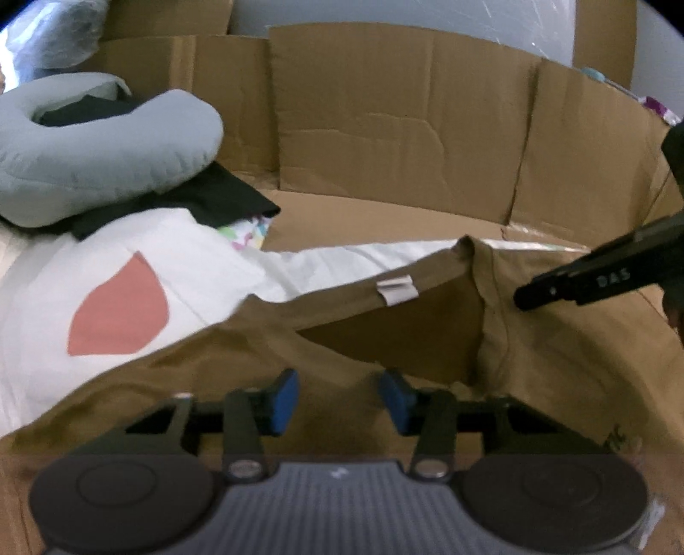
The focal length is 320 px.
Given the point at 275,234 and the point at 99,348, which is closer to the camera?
the point at 99,348

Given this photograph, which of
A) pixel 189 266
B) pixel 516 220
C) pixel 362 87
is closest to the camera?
pixel 189 266

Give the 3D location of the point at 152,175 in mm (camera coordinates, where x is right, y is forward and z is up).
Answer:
(-147, 205, 97)

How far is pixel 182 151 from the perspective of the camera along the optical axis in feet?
0.73

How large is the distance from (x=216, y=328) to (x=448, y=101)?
317 millimetres

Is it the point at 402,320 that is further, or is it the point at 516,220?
the point at 516,220

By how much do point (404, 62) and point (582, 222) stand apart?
295 millimetres

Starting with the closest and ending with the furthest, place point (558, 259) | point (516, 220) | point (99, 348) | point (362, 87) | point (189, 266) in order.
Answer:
point (99, 348) → point (189, 266) → point (558, 259) → point (362, 87) → point (516, 220)

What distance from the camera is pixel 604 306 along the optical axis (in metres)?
0.22

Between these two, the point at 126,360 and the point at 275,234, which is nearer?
the point at 126,360

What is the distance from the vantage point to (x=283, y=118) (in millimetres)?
334

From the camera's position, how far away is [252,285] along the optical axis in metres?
0.21

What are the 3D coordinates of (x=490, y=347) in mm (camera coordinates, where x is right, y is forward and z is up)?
(97, 187, -31)

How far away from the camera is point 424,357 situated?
18.3 cm

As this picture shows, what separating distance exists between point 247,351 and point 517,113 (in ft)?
1.16

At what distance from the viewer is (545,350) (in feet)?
0.61

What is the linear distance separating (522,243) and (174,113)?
14.73 inches

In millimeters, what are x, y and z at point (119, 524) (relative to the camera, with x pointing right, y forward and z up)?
(-38, 34, -39)

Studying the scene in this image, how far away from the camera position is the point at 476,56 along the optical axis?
0.24 metres

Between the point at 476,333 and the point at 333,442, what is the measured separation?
116mm

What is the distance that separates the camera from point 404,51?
25.4cm

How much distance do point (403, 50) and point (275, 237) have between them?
249mm

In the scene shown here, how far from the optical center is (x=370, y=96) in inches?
11.78
